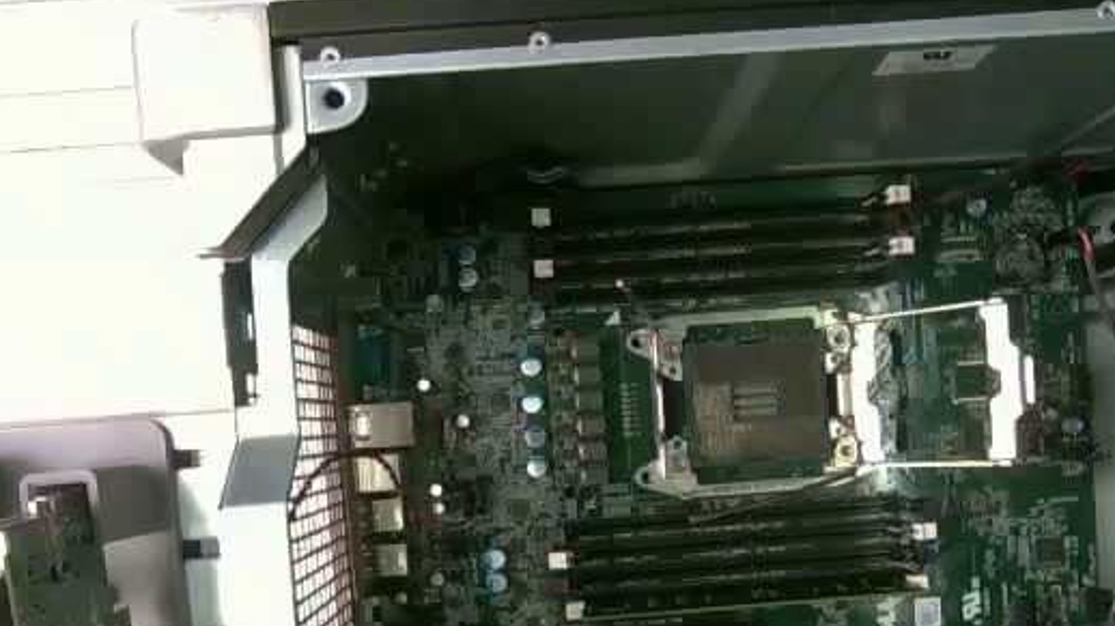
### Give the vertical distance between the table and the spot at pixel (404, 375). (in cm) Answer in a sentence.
Its height is 1.8 centimetres.

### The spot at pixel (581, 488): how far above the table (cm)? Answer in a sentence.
Its height is 1.6 centimetres.

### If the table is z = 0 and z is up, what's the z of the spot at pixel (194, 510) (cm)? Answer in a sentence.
Its height is 0.0 centimetres.

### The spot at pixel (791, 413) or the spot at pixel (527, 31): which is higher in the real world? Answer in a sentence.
The spot at pixel (527, 31) is higher.

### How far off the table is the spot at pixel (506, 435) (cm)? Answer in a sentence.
It's 1.6 centimetres up.

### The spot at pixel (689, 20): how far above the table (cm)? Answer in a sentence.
Its height is 16.5 centimetres.

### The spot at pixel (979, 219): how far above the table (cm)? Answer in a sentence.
Its height is 1.6 centimetres.

